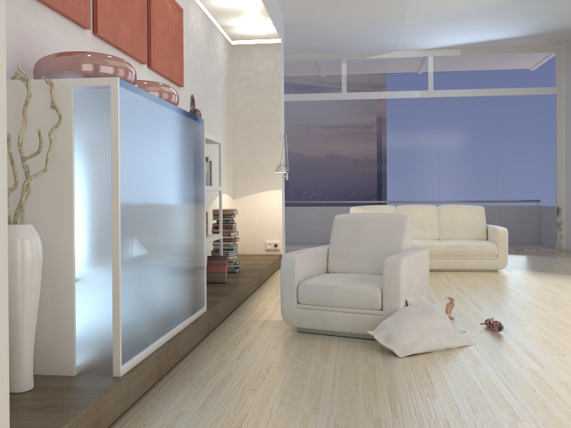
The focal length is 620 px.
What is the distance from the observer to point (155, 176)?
3.40 metres

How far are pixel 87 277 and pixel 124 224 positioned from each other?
0.30m

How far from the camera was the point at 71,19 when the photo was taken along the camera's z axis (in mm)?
3832

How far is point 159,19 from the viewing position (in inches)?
217

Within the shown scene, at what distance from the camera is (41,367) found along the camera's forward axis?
2.95 metres

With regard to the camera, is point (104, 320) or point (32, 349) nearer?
point (32, 349)

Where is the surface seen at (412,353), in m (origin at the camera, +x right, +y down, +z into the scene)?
(0.79, 0.87, 3.91)

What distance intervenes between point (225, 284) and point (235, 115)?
3695 mm

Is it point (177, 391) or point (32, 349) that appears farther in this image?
point (177, 391)

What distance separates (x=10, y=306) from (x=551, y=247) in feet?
33.4

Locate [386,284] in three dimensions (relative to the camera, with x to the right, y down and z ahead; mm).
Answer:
(685, 477, 4259)

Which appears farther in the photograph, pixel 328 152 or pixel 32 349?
pixel 328 152

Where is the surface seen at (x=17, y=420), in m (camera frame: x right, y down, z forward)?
(-1.01, 0.78, 2.35)

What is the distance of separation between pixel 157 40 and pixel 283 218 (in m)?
4.06

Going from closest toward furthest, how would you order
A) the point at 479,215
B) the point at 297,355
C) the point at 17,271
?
the point at 17,271 → the point at 297,355 → the point at 479,215

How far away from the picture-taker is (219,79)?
8.10m

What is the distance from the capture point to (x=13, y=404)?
8.31 ft

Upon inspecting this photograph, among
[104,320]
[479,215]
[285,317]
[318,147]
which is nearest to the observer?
[104,320]

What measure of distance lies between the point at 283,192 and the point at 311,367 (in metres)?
5.58

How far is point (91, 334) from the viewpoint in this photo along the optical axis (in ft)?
9.58

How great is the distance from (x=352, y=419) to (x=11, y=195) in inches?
74.5

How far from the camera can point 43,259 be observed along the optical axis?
2.93m

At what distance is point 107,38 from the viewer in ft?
14.3
